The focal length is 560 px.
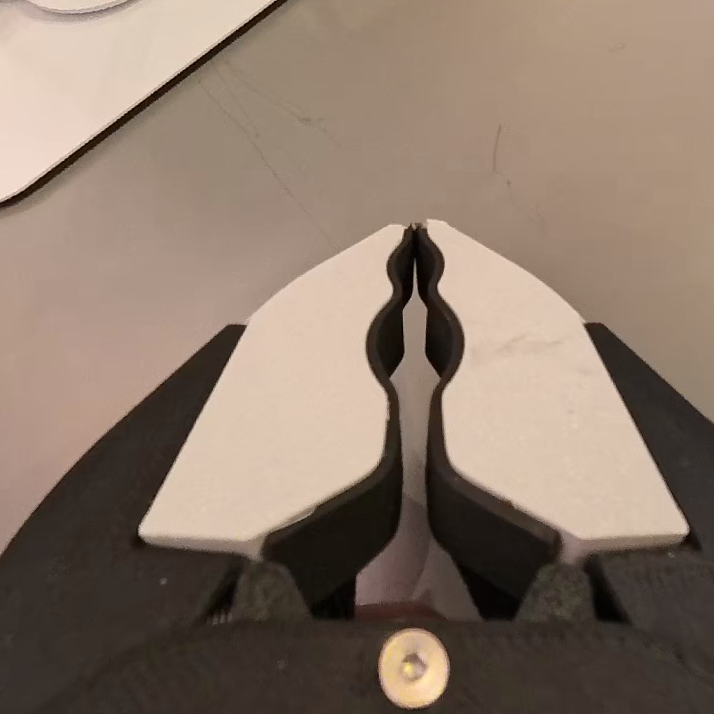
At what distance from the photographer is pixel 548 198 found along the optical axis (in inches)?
6.52

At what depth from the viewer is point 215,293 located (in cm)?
18.5

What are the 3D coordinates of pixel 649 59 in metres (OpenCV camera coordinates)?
(0.099, -0.100, 0.167)

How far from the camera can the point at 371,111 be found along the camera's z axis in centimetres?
18.8

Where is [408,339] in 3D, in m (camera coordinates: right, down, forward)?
(0.016, -0.007, 0.167)

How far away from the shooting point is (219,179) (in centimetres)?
19.5

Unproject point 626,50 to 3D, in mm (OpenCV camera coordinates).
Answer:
(92, -105, 170)

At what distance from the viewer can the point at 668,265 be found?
15.3cm

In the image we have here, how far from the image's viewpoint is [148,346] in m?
0.186

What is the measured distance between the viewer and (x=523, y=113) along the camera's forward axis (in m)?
0.174

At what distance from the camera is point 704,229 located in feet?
0.499

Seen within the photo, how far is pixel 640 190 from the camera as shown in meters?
0.159
